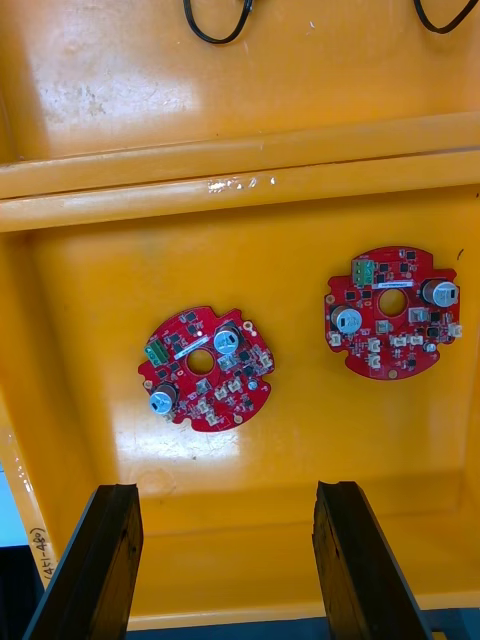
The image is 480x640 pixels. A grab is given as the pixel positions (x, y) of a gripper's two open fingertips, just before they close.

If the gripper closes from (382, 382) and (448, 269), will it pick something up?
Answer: Yes

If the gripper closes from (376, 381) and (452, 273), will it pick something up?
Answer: Yes

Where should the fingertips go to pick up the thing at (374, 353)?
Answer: [[385, 383], [439, 265]]

